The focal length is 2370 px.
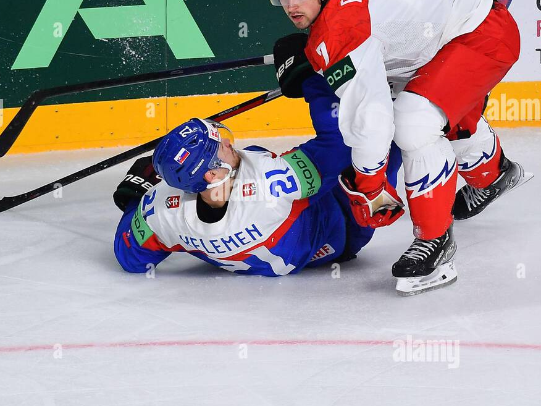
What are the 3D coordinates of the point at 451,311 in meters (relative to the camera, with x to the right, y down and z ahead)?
(0.56, 0.34, 7.38)

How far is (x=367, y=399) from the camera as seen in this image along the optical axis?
603 cm

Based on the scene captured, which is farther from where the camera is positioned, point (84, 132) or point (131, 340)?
point (84, 132)

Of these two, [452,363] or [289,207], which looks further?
[289,207]

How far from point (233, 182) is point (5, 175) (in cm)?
385

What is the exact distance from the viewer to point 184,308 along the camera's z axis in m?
7.57

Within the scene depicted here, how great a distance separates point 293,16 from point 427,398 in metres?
1.80

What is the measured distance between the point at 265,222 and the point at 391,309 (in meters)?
0.50

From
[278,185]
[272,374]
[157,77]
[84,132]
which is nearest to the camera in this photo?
[272,374]

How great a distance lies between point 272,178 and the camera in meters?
7.62

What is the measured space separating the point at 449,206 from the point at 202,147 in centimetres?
98

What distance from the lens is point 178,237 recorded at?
774 cm

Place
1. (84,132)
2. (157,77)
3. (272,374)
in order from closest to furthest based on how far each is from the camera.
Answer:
(272,374) < (157,77) < (84,132)

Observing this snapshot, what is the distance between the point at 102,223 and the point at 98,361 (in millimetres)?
3196

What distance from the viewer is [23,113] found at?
977 centimetres

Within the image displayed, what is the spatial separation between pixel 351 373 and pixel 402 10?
5.46 ft

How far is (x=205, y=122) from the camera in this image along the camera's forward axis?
7.58 meters

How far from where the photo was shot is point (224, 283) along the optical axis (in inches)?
318

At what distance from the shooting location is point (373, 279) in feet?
26.7

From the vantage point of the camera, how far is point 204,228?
7.58m

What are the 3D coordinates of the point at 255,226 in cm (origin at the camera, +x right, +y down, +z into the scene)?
(-5, 8, 761)

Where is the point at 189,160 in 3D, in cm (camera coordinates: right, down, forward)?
(-25, -13, 730)
